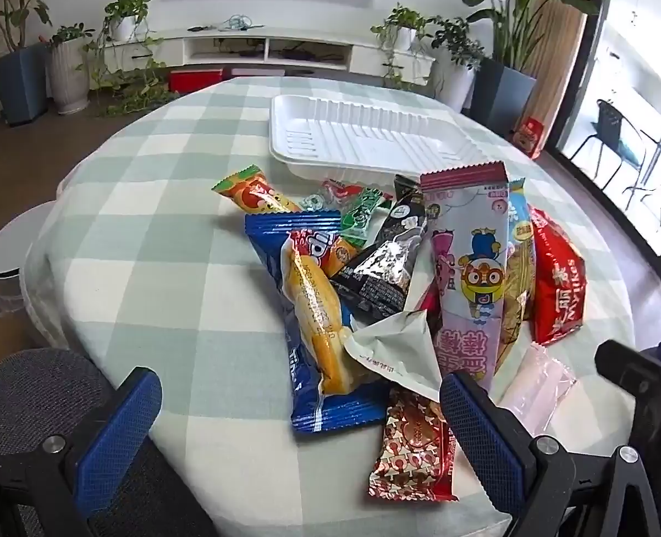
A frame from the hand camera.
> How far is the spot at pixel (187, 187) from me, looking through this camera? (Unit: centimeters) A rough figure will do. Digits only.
27
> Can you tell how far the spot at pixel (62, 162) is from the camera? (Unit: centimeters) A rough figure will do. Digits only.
112
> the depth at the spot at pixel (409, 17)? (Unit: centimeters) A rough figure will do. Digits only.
157
